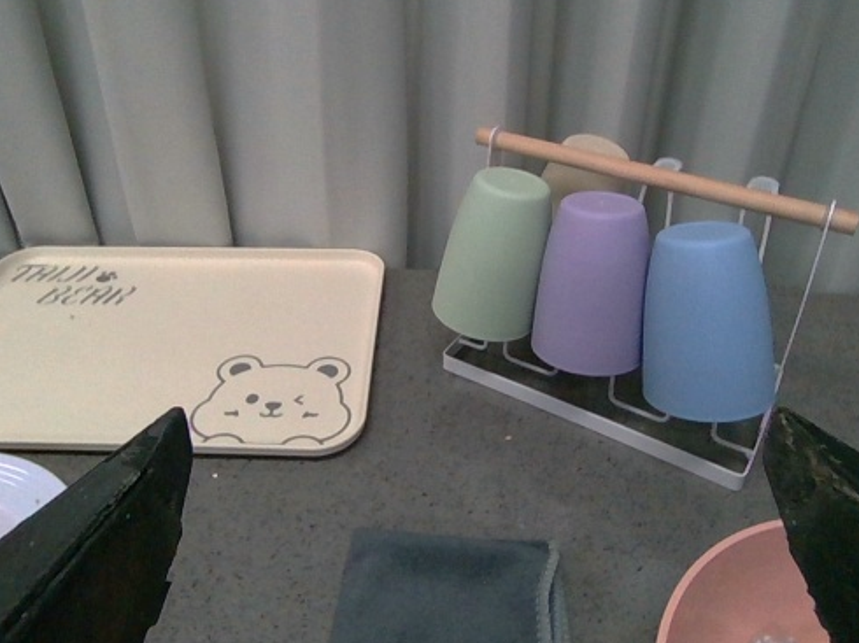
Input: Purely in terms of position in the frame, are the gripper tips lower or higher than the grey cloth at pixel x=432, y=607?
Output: In the frame, the gripper tips appear higher than the grey cloth at pixel x=432, y=607.
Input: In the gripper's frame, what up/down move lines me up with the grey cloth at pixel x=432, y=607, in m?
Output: Go 0.267 meters down.
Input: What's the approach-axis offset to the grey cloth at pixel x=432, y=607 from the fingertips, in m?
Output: Still 0.151 meters.
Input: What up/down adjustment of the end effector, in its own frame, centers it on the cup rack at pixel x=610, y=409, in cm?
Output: It's 26.2 centimeters down in the gripper's frame.
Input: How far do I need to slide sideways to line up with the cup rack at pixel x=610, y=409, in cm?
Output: My estimate is 13.5 centimeters to the right.
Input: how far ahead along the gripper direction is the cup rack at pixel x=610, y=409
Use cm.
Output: Something like 30.1 centimeters.
